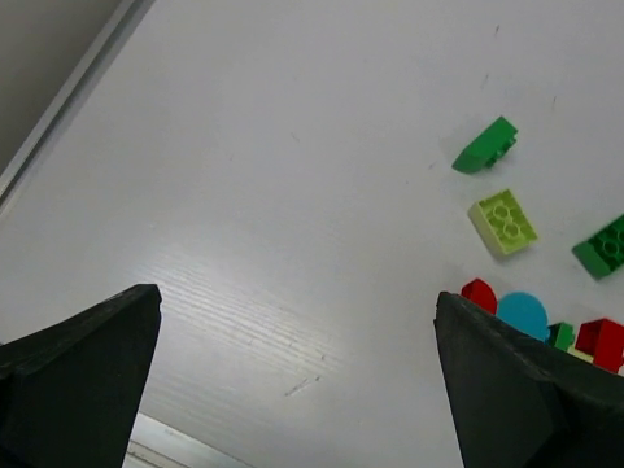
Q: What's the straight-line gap from fingertip to the red lego @ (602, 339)? Tell me briefly.
A: Around 30.5 centimeters to the red lego @ (602, 339).
